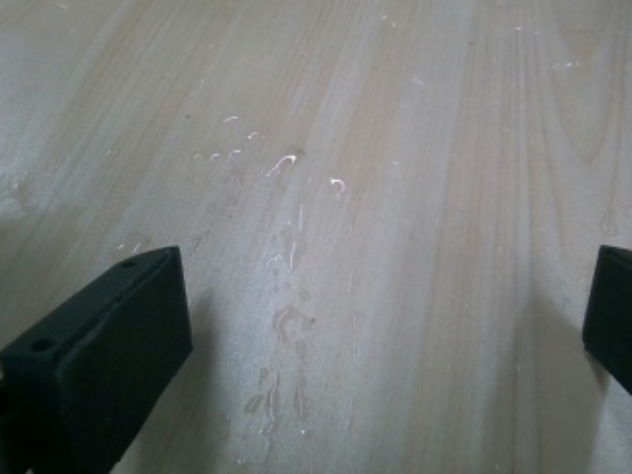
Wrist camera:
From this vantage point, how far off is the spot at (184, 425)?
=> About 9.2 centimeters.
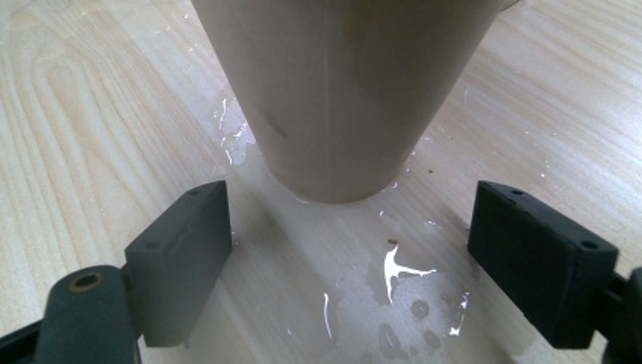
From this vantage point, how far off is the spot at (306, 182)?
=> About 10.1 centimeters.
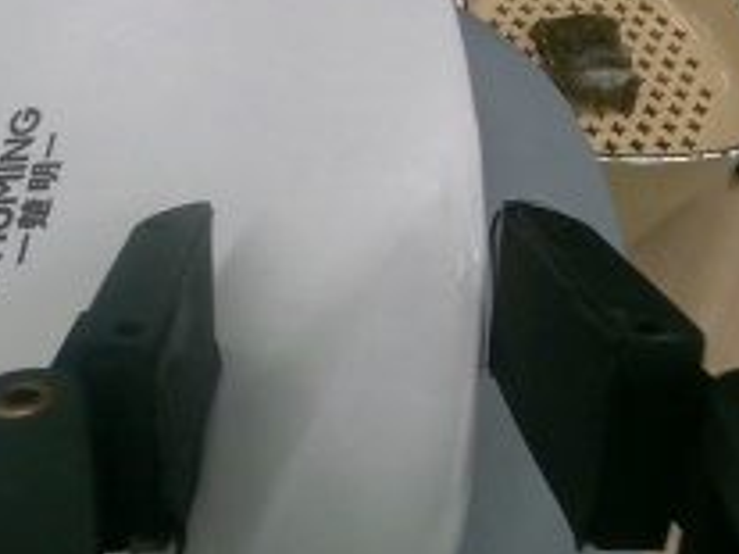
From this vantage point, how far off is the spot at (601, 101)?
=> About 36.6 centimeters.
